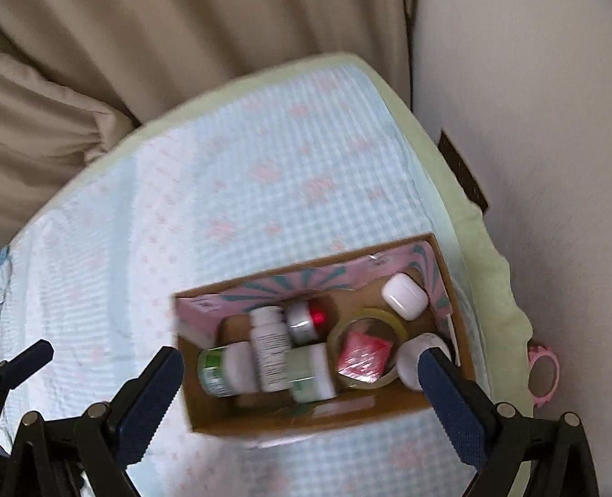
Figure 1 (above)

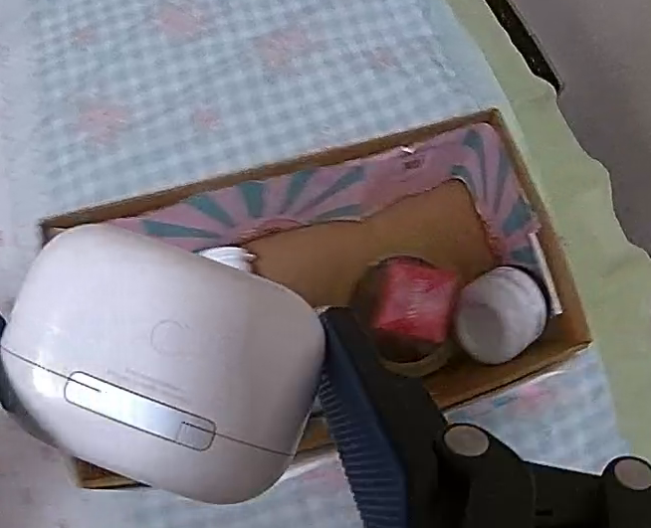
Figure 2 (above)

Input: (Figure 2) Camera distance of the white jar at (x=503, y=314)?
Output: The camera sees the white jar at (x=503, y=314) at a depth of 37.3 centimeters.
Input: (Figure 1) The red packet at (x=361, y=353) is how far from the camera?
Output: In camera coordinates, the red packet at (x=361, y=353) has a depth of 24.6 centimeters.
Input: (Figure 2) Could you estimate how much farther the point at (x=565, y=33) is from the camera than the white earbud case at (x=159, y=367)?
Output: Along the optical axis, the point at (x=565, y=33) lies beyond the white earbud case at (x=159, y=367) by 57.3 centimeters.
